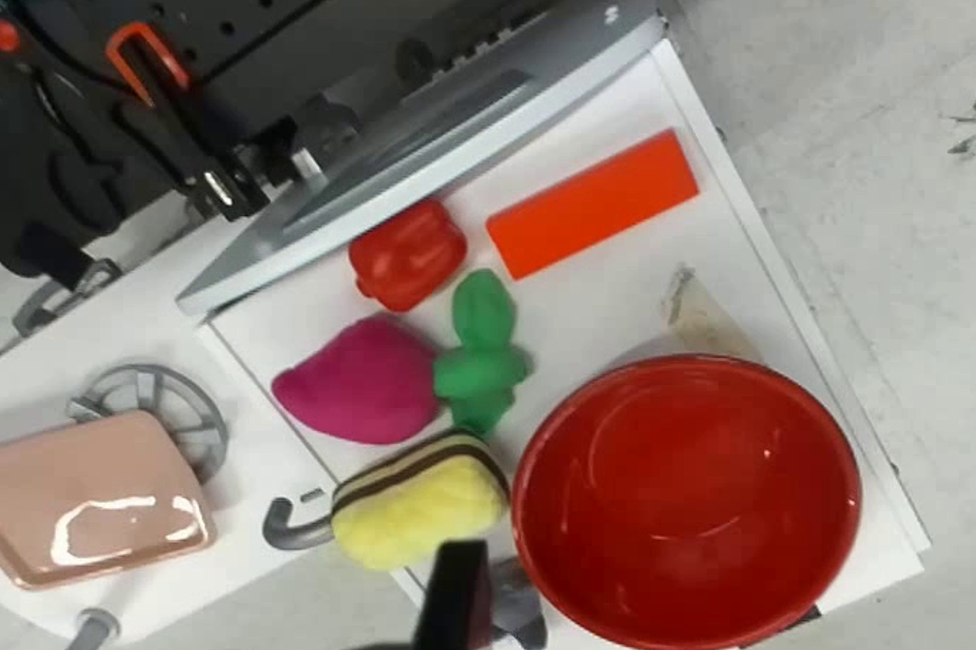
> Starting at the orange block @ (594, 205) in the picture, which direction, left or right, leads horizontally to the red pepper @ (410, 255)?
left
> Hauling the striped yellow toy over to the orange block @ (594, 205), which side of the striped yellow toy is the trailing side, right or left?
left
